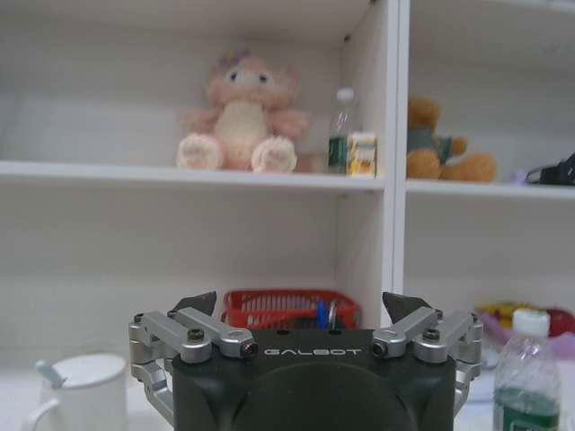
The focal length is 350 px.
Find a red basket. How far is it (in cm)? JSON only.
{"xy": [296, 312], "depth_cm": 59.9}
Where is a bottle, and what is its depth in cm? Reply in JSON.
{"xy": [527, 386], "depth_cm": 36.4}
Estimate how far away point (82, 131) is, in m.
0.711
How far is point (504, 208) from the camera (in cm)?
88.5
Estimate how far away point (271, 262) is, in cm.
78.0
